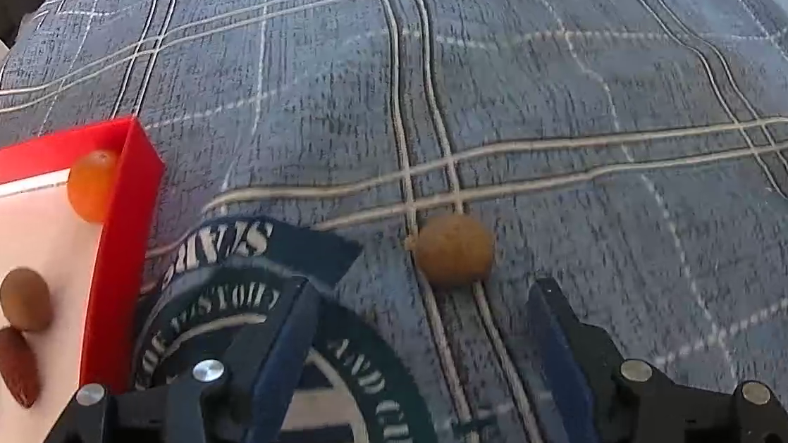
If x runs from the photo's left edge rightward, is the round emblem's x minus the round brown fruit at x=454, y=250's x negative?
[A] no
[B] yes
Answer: [B] yes
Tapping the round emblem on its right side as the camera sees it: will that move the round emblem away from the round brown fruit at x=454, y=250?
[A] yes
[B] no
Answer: [A] yes
